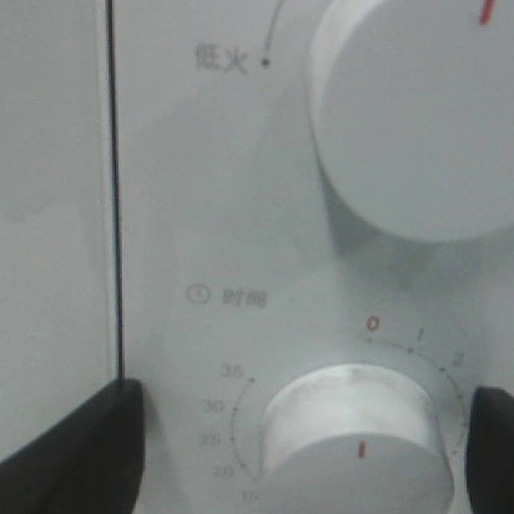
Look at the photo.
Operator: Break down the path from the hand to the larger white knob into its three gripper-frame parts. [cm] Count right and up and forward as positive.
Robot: (+1.7, +6.3, -2.2)
